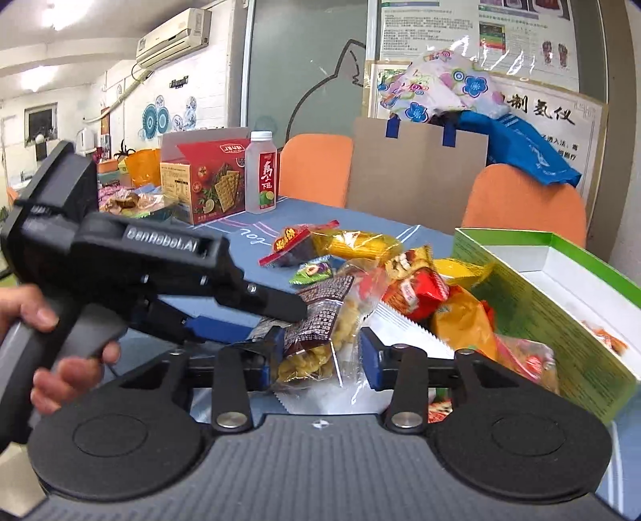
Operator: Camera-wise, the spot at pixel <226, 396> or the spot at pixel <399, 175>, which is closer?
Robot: the spot at pixel <226, 396>
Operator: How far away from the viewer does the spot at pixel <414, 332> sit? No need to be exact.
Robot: 16 cm
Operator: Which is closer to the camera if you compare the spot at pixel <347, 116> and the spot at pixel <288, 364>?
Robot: the spot at pixel <288, 364>
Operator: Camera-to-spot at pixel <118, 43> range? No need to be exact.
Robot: 143 cm
